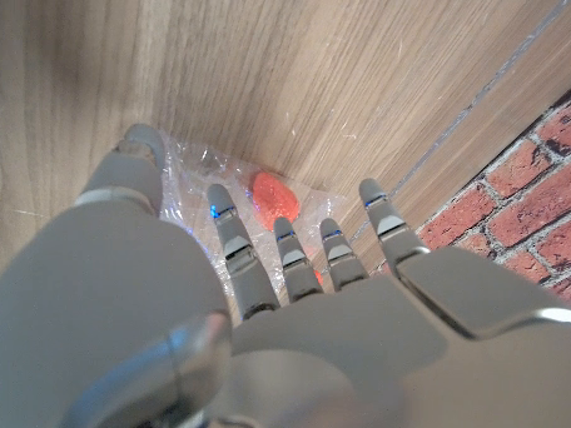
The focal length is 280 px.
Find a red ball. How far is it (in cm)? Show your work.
Pixel: (273, 194)
Edge pixels: (254, 205), (292, 190)
Size in the image = sqrt((292 - 254)**2 + (205 - 190)**2) = 41 px
Physical size ~ 3.6 cm
Depth = focal length * physical size / size in the image = 280 * 3.6 / 41 = 24.6 cm
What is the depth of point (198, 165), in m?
0.186
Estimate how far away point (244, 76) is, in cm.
16.6
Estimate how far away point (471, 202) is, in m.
0.564
